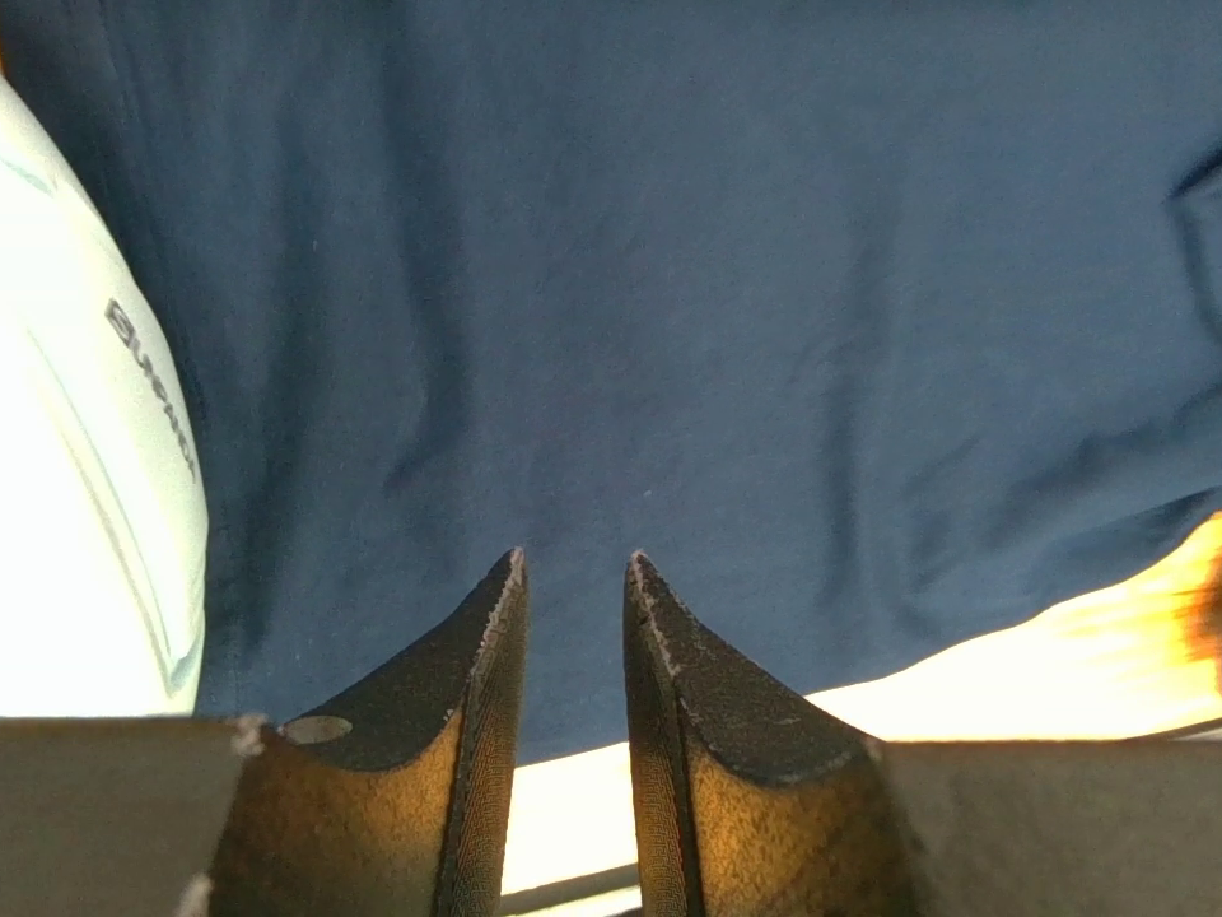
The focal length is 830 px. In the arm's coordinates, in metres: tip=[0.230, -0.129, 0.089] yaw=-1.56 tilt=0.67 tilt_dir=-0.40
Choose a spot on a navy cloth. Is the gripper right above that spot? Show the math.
Navy cloth: at (840, 297)
Spot straight below the gripper: (480, 456)
Error right in the picture ~ 0.110 m
Error up in the picture ~ 0.042 m
Picture right, in the arm's axes = (cos(yaw), sin(yaw)) = (cos(-1.56), sin(-1.56)) = (0.011, -1.000)
Picture up, in the arm's axes = (-sin(yaw), cos(yaw)) = (1.000, 0.011)
Move = error right * picture right + error up * picture up = 0.110 * (0.011, -1.000) + 0.042 * (1.000, 0.011) = (0.043, -0.110) m
Goal = tip + move = (0.230, -0.129) + (0.043, -0.110) = (0.273, -0.239) m
Distance to move = sqrt(0.043**2 + (-0.110)**2) = 0.118 m
Lined up (within 0.02 m)? 0.118 >= 0.02, so no
